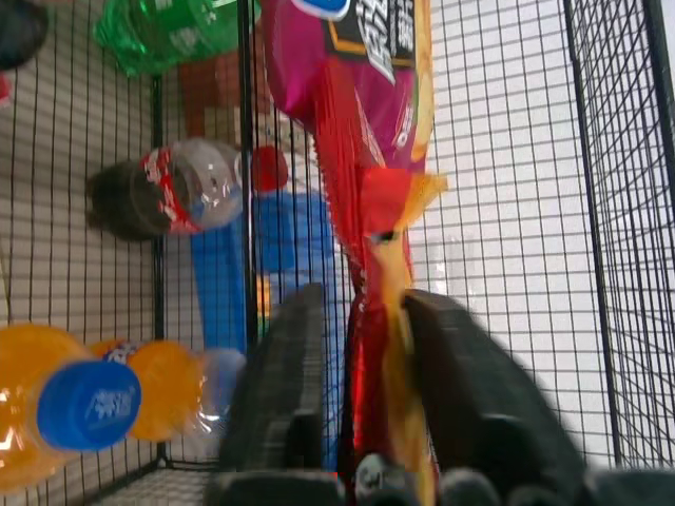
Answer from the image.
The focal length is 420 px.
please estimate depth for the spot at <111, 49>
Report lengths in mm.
324 mm
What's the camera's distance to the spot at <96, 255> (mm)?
302 mm
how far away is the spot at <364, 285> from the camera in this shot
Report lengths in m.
0.098 m
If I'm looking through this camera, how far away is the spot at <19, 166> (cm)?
26.2 cm
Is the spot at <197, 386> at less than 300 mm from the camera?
Yes
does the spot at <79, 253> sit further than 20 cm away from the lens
Yes
